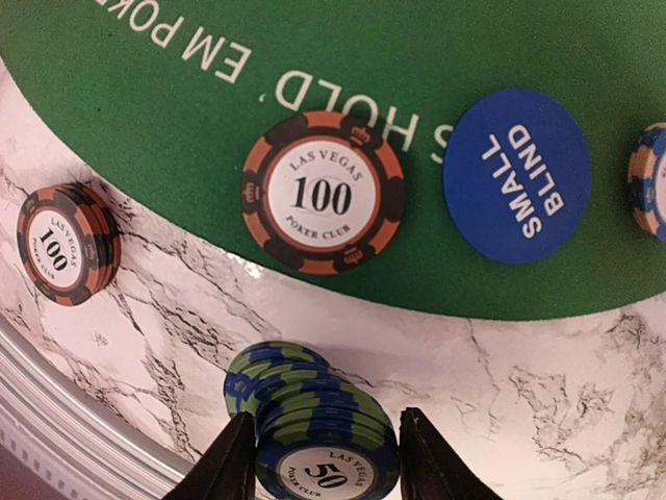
What distance is the marble table at pixel x=541, y=385 from the camera at? Answer: Around 11.2 centimetres.
For this image, determine the depth of the mat at pixel x=312, y=63. Answer: Around 8.5 centimetres.
Does the camera see the spot at x=117, y=168 from a shorter distance than the spot at x=98, y=461? Write 1 for yes and 0 for no. Answer: 1
